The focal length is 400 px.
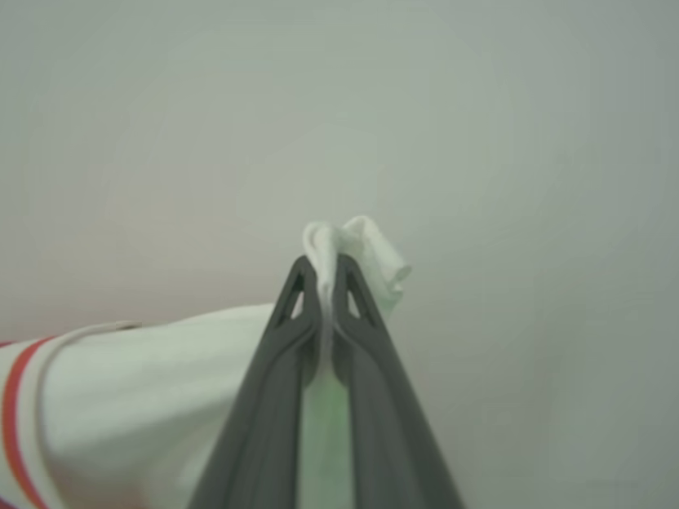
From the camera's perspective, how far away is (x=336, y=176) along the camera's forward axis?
0.202 metres

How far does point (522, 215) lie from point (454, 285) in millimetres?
51

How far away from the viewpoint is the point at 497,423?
259 millimetres

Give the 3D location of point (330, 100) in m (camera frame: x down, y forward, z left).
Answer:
(-0.075, 0.191, 0.004)

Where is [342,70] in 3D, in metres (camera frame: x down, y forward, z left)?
(-0.088, 0.187, -0.001)

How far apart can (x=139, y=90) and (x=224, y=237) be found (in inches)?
3.58

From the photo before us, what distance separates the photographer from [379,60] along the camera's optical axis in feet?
0.605

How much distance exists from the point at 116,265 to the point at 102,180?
0.157 ft

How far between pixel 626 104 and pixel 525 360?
0.147 meters

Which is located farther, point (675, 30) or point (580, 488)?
point (580, 488)

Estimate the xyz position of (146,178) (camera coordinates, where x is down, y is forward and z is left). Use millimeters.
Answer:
(-42, 210, 105)

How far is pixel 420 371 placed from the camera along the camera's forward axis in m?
0.244

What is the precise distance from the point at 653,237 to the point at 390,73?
0.546 ft

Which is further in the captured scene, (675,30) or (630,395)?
(630,395)

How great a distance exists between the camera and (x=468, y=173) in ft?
0.662

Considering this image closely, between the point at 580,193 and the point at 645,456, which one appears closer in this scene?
the point at 580,193

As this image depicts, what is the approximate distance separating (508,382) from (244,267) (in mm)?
174

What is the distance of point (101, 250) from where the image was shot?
8.48 inches

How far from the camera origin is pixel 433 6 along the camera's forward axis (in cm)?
17.6

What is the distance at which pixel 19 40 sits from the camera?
20.0cm

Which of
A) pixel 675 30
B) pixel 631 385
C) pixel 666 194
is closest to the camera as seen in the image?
pixel 675 30

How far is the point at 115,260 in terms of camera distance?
0.711ft

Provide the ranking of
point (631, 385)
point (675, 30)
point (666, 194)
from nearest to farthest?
1. point (675, 30)
2. point (666, 194)
3. point (631, 385)
